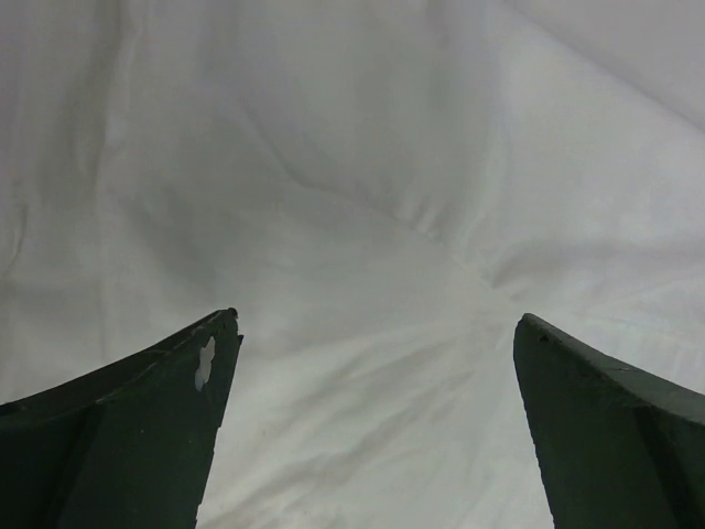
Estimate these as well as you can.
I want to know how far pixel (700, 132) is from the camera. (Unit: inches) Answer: 9.3
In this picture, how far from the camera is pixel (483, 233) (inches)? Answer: 8.2
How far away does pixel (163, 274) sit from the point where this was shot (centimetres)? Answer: 16.5
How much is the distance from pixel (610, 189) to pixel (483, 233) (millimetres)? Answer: 75
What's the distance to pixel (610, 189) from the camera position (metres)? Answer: 0.226
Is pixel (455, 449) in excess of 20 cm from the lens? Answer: yes
